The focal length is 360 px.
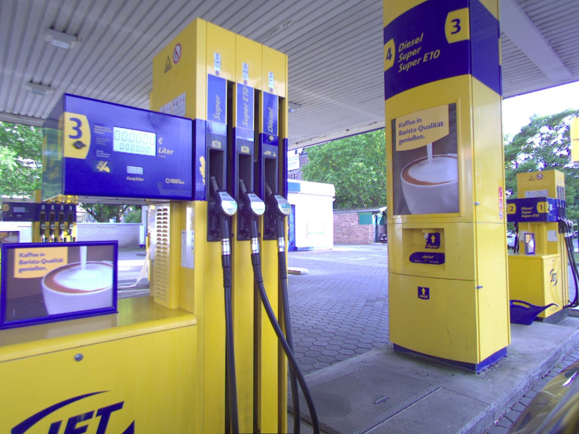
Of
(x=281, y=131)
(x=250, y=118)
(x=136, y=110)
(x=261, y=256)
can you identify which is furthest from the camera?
(x=261, y=256)

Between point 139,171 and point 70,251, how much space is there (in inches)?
301

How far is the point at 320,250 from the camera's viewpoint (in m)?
24.4

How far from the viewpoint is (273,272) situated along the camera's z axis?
35.8 ft

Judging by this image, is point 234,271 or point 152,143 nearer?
point 152,143

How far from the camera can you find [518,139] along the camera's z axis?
24.0 meters

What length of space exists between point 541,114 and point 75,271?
2748cm

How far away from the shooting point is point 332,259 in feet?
58.2

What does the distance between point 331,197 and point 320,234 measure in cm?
284

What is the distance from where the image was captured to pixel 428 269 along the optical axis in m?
14.0

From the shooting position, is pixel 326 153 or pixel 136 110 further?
pixel 326 153

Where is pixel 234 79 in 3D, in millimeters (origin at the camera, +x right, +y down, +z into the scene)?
(-229, -548, 1472)

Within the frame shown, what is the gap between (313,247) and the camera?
2457 cm

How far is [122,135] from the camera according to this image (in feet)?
3.92

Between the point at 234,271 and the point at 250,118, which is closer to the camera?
the point at 250,118

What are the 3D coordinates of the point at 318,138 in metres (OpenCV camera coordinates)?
(1.08, -2.85, 13.63)

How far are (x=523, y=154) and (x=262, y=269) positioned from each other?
1024 inches

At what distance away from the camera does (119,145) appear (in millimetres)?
1201

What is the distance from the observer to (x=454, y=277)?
11544 millimetres

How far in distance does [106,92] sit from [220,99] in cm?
68

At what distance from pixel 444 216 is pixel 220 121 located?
2541 mm

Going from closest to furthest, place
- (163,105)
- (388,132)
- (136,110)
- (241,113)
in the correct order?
1. (136,110)
2. (163,105)
3. (241,113)
4. (388,132)

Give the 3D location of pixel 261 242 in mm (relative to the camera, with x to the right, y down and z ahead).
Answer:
(-849, 730, 10588)
